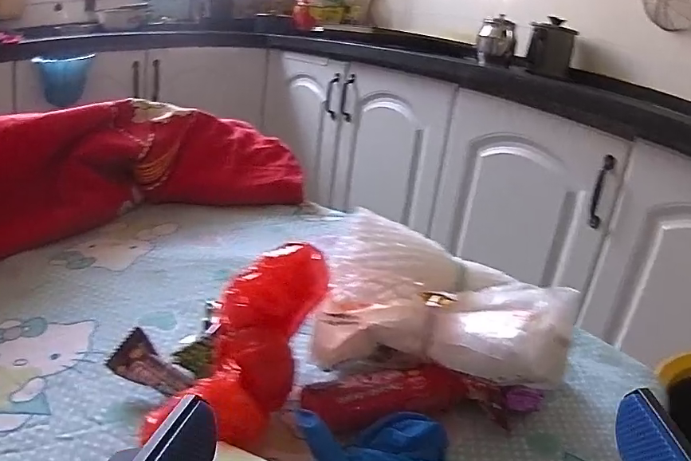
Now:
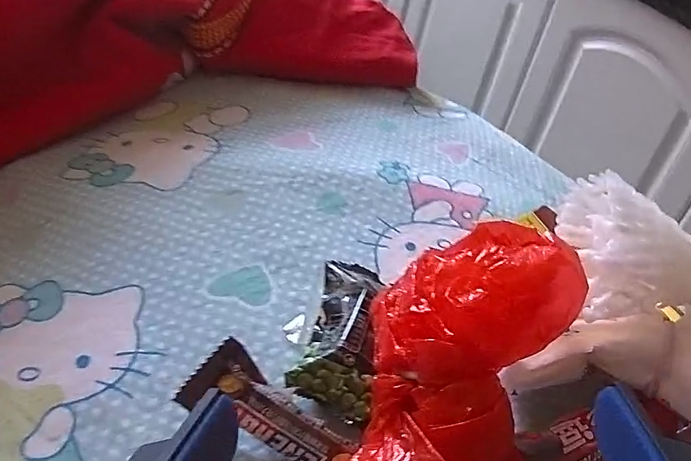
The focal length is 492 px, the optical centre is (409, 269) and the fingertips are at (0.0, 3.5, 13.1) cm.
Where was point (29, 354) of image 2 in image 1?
[21, 353]
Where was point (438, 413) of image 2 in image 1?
[238, 347]
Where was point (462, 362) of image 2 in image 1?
[252, 318]
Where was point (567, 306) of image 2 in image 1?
[322, 282]
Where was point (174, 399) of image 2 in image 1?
[107, 370]
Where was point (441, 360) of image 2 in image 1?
[242, 318]
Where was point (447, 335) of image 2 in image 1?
[244, 304]
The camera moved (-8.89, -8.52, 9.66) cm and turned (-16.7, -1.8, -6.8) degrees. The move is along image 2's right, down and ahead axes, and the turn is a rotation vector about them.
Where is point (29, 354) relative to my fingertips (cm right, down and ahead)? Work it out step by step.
Match in image 1: (21, 353)
Lens distortion: large, but it mostly cancels out here
Corrected for the turn = (21, 353) rotated by (16.7, 1.8, 6.8) degrees = (44, 164)
Parallax in y = 164 − 354 = -190 px
Pixels from centre = 164 − 269 = -105 px
Depth = (focal length × move down − pixels from centre × move ahead) / parallax = (492 × (-8.52) − (-105) × 9.66) / (-190) = (-4191.84 − (-1014.3)) / (-190) = -3177.54 / (-190) = 16.7 cm
Right of the camera ≈ -16.8 cm
Down from the camera ≈ 3.8 cm
From the fingertips = (right, down, depth) − fingertips = (-16.8, 3.8, 16.7) − (0.0, 3.5, 13.1) = (-16.8, 0.3, 3.6) cm
Between the fingers? no
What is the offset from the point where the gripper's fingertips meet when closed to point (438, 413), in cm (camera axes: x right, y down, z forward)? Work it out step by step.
Match in image 1: (238, 347)
Lens distortion: small
Corrected for the turn = (238, 347) rotated by (16.7, 1.8, 6.8) degrees = (255, 183)
Parallax in y = 183 − 413 = -230 px
Pixels from centre = 183 − 269 = -86 px
Depth = (focal length × move down − pixels from centre × move ahead) / parallax = (492 × (-8.52) − (-86) × 9.66) / (-230) = (-4191.84 − (-830.76)) / (-230) = -3361.08 / (-230) = 14.6 cm
Right of the camera = (x − centre x) × depth / focal length = (438 − 409) × 14.6 / 492 = 0.9 cm
Down from the camera = (y − centre y) × depth / focal length = (413 − 269) × 14.6 / 492 = 4.3 cm
From the fingertips = (right, down, depth) − fingertips = (0.9, 4.3, 14.6) − (0.0, 3.5, 13.1) = (0.9, 0.8, 1.5) cm
Between the fingers? maybe
